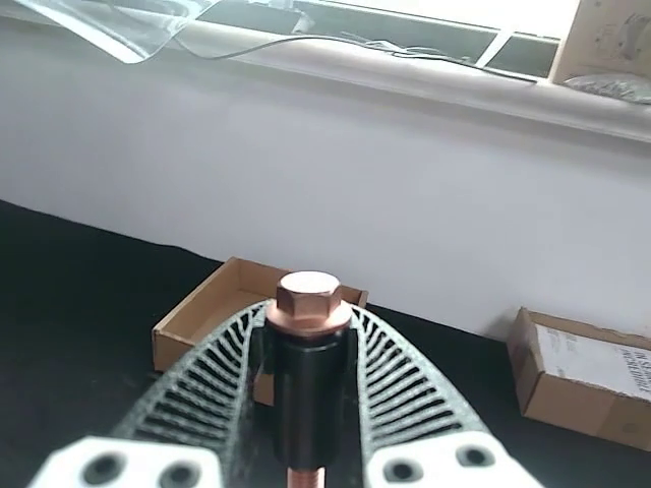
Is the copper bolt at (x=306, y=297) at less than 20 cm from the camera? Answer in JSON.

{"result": true}

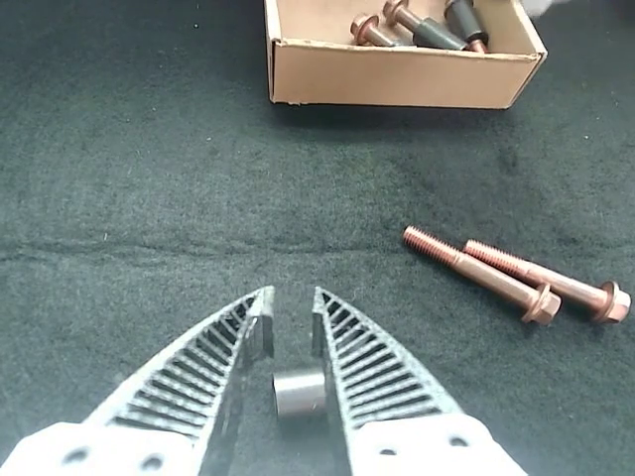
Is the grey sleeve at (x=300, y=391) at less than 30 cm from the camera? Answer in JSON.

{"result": true}

